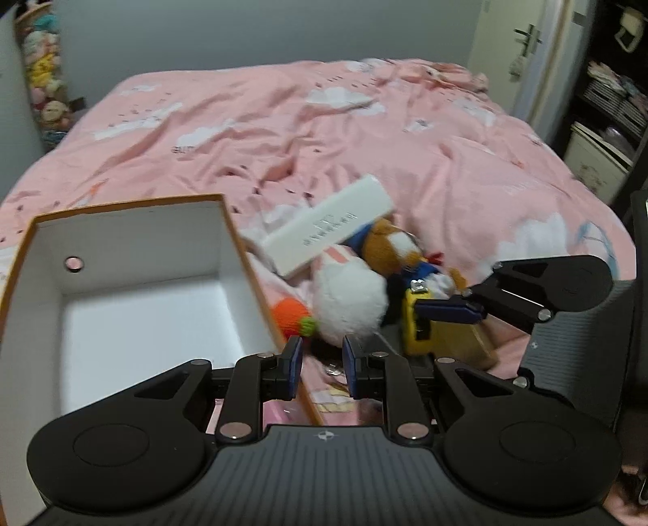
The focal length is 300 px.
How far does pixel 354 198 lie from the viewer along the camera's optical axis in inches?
13.55

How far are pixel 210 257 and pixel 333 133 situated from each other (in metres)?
0.309

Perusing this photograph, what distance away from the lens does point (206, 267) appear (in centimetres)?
31.0

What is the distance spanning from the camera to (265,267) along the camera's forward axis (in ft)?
1.057

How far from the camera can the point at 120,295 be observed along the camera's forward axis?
0.273m

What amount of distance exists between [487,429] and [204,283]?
0.310 m

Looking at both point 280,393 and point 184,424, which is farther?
point 280,393

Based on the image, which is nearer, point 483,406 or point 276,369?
point 483,406

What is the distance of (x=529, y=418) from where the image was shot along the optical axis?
54 mm

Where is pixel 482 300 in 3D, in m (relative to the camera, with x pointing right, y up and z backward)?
(0.116, -0.020, -0.198)

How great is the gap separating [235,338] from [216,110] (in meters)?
0.458

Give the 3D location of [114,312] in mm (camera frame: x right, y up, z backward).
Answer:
(-222, -43, -260)

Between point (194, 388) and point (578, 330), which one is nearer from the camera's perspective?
point (194, 388)

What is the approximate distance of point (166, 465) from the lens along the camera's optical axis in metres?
0.043

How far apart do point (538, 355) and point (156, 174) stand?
0.531 meters

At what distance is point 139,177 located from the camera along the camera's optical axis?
0.408 m

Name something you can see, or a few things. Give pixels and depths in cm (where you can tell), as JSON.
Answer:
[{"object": "pink duvet", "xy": [365, 134]}, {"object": "brown-and-white plush", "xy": [389, 247]}, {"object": "white oblong case", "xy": [332, 225]}, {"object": "white plush", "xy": [348, 304]}, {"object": "orange crocheted toy", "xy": [290, 318], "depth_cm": 28.1}, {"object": "tape measure", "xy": [417, 324]}]

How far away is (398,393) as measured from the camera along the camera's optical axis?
77mm
